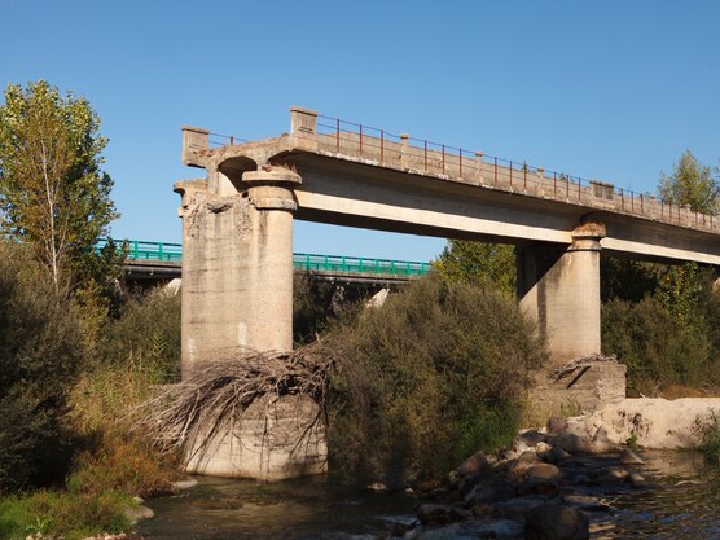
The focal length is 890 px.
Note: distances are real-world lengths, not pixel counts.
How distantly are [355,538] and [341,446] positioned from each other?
5799 mm

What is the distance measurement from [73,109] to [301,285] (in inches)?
408

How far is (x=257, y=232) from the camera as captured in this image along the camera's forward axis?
20845mm

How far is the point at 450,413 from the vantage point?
21.5 meters

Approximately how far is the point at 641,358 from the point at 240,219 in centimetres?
2013

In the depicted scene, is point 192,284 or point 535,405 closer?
point 192,284

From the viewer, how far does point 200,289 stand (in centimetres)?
2228

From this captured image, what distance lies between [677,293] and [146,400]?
86.9ft

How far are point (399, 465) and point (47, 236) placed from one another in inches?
574

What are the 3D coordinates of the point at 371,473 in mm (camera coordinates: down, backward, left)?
(4523, -19771, -244)

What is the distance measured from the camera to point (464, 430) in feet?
70.1

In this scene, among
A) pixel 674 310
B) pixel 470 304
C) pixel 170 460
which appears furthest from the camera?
pixel 674 310

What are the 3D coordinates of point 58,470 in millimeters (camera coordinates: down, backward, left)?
(3696, -16288, 5543)

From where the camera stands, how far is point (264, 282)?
20.8 metres

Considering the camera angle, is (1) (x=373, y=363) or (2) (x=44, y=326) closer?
(2) (x=44, y=326)

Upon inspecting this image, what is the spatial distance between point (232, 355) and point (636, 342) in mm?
20075

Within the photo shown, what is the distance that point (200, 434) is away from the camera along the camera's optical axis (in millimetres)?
20126

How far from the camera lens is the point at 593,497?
1730 centimetres

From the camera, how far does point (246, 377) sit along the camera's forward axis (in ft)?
65.7

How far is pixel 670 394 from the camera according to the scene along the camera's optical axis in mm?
34033

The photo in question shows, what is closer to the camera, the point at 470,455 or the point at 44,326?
the point at 44,326

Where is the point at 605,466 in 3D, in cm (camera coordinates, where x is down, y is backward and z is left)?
(466, -2113, -581)

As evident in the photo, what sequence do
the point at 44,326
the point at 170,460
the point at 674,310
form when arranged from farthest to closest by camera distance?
the point at 674,310 > the point at 170,460 > the point at 44,326
